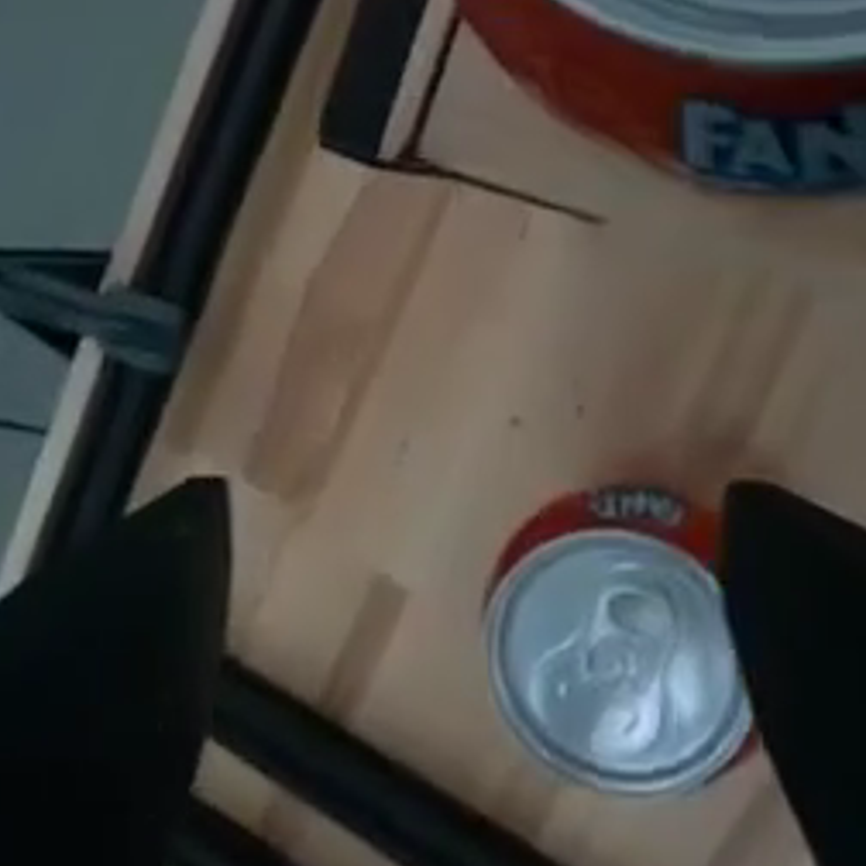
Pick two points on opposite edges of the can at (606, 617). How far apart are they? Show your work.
True span ≈ 6.0 cm
Edges: (583, 492), (639, 793)
Span in the image = √((639 - 583)² + (793 - 492)²) = 306 px
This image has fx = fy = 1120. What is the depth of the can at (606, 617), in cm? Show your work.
Depth = focal length · true span / span in the image = 1120 · 6.0 / 306 = 22.0 cm
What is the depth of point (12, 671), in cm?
6.6
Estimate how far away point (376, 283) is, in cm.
36.8
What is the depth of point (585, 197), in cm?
19.7
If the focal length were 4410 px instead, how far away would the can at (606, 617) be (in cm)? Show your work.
Depth = focal length · true span / span in the image = 4410 · 6.0 / 306 = 86.5 cm
